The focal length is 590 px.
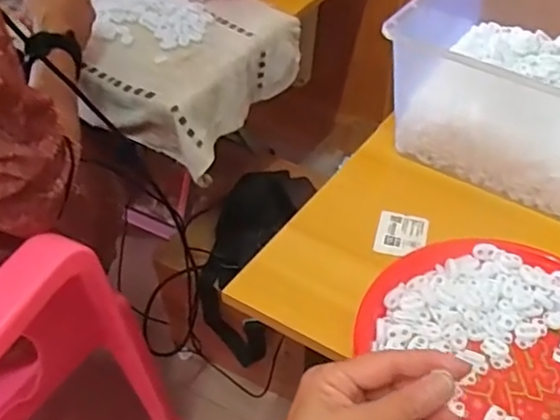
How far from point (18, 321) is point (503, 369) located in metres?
0.410

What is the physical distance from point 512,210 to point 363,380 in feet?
1.328

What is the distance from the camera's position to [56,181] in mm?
542

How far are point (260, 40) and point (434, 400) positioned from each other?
2.029 feet

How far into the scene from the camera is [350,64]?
120.3 cm

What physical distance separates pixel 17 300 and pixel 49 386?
18.6cm

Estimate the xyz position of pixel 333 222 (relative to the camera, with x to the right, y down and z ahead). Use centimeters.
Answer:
(5.6, 1.5, 60.1)

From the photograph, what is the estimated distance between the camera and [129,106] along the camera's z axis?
0.728 meters

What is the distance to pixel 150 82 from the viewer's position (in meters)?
0.747

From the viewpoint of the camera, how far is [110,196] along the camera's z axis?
2.547 feet

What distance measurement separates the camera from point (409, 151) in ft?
2.112

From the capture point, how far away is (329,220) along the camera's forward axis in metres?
0.601

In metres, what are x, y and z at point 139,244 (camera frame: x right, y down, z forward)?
(-0.251, 0.068, 1.098)

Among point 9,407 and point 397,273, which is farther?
point 9,407

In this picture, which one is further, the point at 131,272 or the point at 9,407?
the point at 131,272

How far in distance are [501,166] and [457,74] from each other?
10.7 cm

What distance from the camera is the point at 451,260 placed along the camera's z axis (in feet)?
1.679

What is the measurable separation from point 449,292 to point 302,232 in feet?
0.531

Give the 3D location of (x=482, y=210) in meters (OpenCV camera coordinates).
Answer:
(0.229, 0.002, 0.643)

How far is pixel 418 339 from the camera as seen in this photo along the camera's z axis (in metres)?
0.462

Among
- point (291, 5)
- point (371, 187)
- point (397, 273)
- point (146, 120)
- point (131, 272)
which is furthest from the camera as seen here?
point (131, 272)

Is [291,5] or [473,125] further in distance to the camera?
[291,5]

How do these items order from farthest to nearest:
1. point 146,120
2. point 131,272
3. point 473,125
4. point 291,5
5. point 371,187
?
point 131,272 > point 291,5 > point 146,120 > point 371,187 > point 473,125
